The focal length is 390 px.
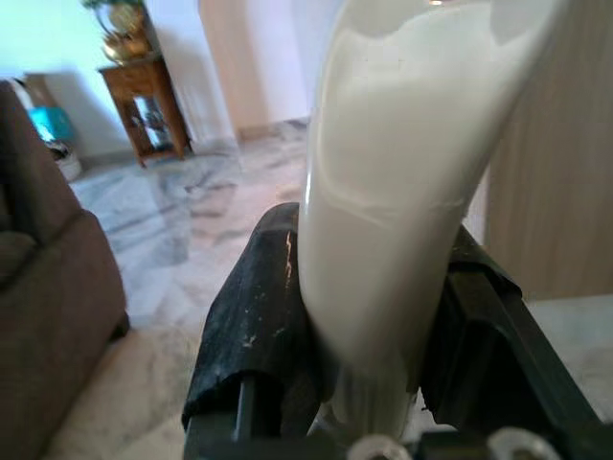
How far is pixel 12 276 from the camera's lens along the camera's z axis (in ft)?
2.779

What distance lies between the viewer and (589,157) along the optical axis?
0.880 metres

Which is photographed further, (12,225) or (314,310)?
(12,225)

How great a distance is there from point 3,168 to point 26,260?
0.218 m

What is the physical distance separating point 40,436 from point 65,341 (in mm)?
208

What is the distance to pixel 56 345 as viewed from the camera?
925 mm

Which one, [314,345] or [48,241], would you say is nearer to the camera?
[314,345]

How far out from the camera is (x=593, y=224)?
95.4 centimetres

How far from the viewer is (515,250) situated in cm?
100.7

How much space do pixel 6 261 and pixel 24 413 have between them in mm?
332

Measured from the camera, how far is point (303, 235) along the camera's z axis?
0.063m

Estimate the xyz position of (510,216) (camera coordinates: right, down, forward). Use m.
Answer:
(0.501, -0.021, 0.957)

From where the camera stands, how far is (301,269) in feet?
0.207

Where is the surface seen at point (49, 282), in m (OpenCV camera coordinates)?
(-0.613, 0.136, 0.918)

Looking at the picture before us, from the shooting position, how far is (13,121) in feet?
2.997

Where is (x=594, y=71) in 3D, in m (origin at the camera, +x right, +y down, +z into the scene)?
(0.596, -0.319, 0.810)

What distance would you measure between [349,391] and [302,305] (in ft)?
0.062

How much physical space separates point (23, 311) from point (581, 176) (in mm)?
1297

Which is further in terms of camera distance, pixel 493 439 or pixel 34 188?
pixel 34 188

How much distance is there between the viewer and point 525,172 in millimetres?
900

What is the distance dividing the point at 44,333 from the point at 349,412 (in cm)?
105.0
